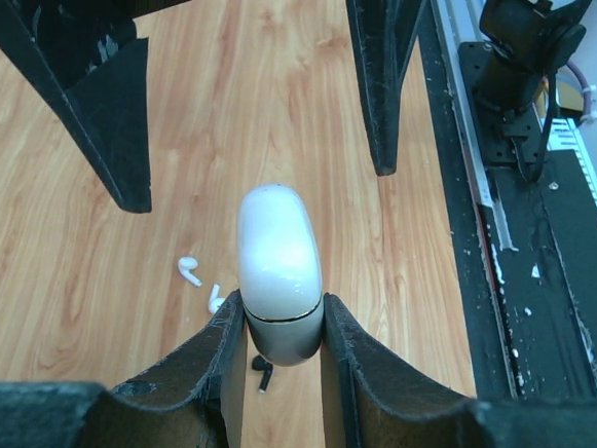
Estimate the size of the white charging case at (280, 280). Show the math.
Actual span ≈ 5.3 cm
Opposite edges: (269, 184), (290, 366)
Span in pixels = √((290 - 269)² + (366 - 184)²) = 183 px
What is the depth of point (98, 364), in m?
0.39
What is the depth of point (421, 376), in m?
0.09
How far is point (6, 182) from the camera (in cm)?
48.2
